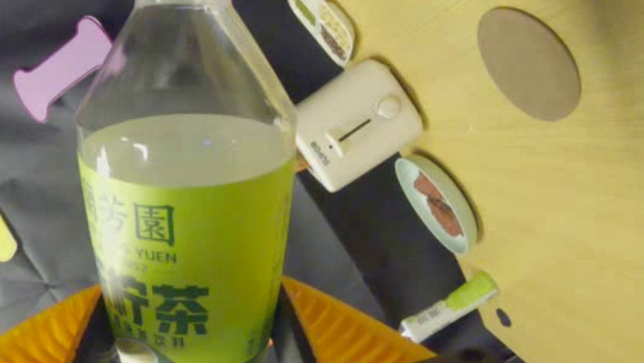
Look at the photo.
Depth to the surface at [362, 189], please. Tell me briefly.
The surface at [362, 189] sits about 794 millimeters away.

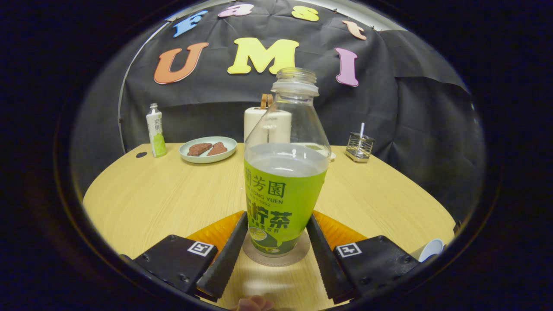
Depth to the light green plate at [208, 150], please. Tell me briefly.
The light green plate at [208, 150] sits about 436 millimeters away.

